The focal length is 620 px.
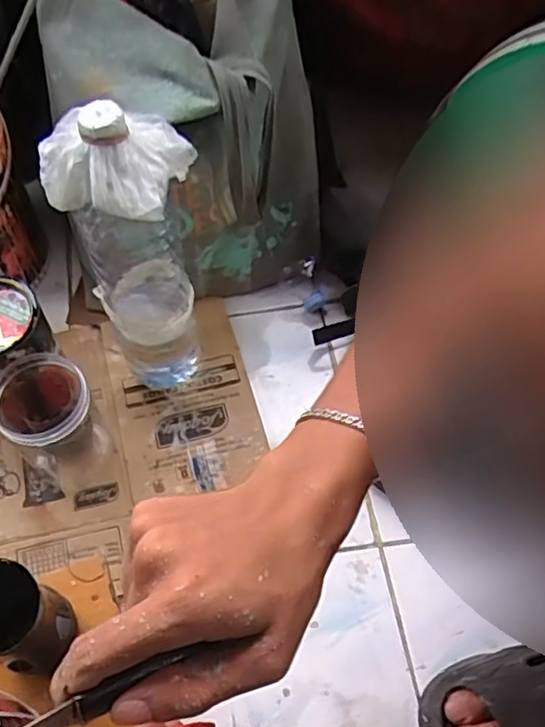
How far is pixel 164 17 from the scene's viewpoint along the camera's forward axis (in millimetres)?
591

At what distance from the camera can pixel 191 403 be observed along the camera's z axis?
681 mm

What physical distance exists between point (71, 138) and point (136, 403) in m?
0.310

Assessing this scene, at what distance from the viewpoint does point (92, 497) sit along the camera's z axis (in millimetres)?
620

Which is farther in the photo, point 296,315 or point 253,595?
point 296,315

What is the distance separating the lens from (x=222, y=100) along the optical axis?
0.554 metres

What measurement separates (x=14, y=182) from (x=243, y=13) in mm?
298

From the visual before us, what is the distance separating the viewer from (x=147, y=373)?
2.256ft

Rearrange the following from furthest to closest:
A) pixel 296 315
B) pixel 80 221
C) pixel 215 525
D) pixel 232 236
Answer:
pixel 296 315
pixel 232 236
pixel 80 221
pixel 215 525

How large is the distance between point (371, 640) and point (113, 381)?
388 millimetres

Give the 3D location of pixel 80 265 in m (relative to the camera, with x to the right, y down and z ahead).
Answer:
(-0.238, -0.118, 0.760)

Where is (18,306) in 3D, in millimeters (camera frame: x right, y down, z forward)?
(-247, -54, 587)

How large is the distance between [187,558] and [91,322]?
0.562 metres

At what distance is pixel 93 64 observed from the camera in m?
0.598

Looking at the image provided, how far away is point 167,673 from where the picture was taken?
227 mm

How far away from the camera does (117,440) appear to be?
0.652 metres

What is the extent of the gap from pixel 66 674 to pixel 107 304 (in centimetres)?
42.7

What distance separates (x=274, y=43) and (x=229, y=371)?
320 millimetres

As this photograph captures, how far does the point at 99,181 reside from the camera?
0.445m

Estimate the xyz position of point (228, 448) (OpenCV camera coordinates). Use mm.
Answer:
(-48, 92, 651)

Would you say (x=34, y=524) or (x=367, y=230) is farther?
(x=367, y=230)

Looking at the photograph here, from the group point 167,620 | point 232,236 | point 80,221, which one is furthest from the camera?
point 232,236

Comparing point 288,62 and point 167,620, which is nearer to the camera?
point 167,620
